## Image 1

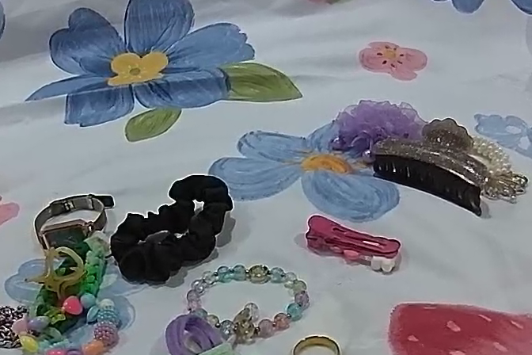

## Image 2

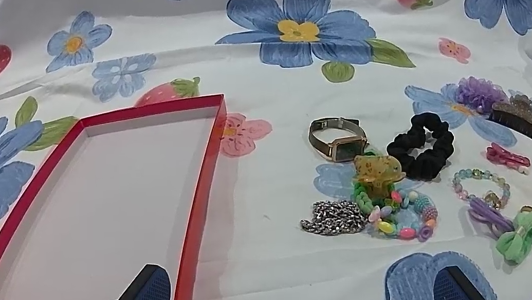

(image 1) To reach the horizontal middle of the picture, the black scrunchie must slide right.
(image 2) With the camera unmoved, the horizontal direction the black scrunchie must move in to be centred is left.
